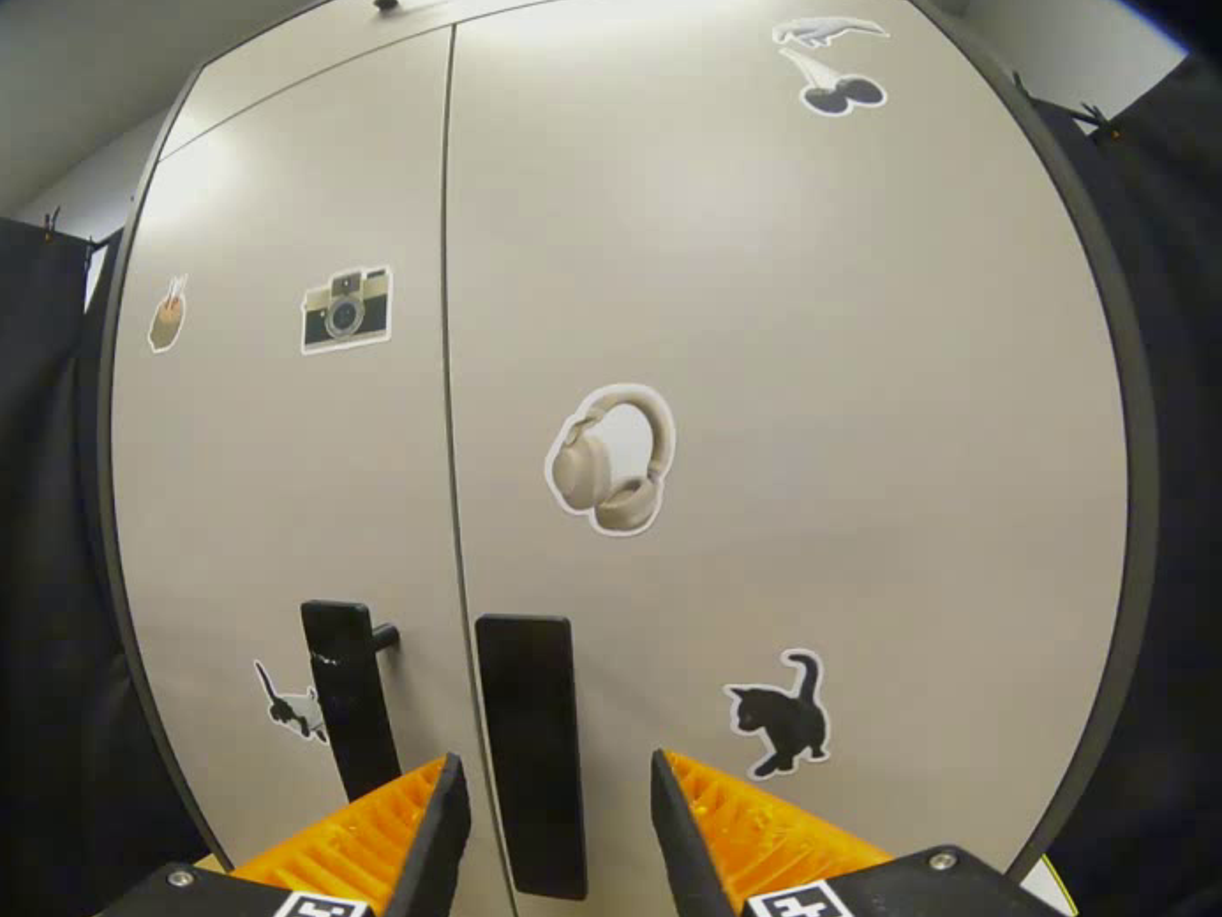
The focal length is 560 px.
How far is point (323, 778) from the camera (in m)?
0.247
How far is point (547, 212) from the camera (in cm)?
19.0
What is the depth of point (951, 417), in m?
0.151
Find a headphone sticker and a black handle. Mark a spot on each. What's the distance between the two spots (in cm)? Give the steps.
Headphone sticker: at (621, 505), depth ≈ 18.8 cm
Black handle: at (346, 637), depth ≈ 18.9 cm
Gap across the image ≈ 11.2 cm
Depth gap = 18.9 - 18.8 = 0.1 cm
Straight-line distance = sqrt(gap across the image^2 + depth gap^2) = sqrt(11.2^2 + 0.1^2) = 11.2 cm
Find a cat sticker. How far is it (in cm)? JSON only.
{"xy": [778, 716], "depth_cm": 17.5}
